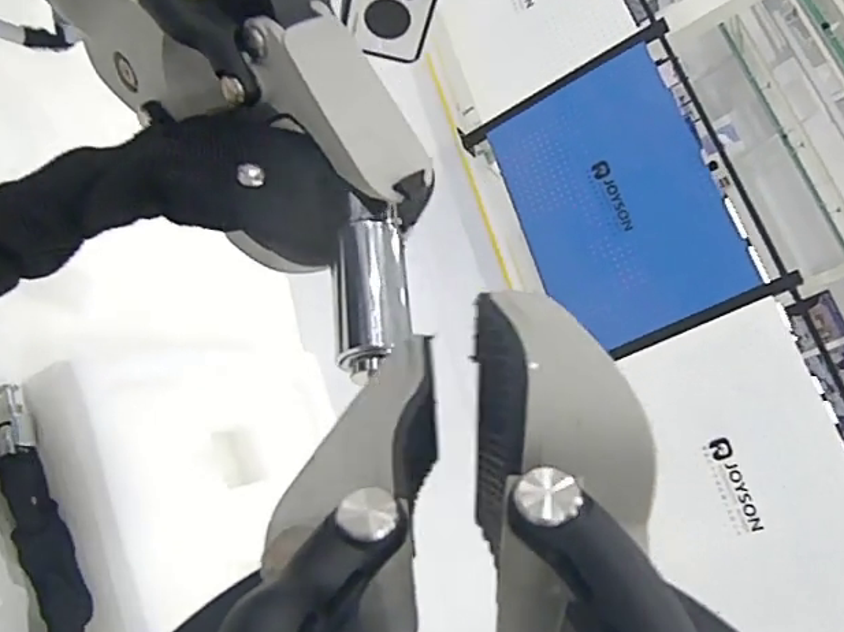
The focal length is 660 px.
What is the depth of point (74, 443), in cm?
32.7
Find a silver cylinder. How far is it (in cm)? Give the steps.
Location: (375, 322)
Endpoints: (334, 291), (406, 288)
Size in pixels = sqrt((406 - 334)**2 + (291 - 288)**2) = 72 px
Real size ~ 1.7 cm
Depth = focal length * real size / size in pixels = 660 * 1.7 / 72 = 15.6 cm
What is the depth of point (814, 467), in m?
2.751
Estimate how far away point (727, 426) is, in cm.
297.0
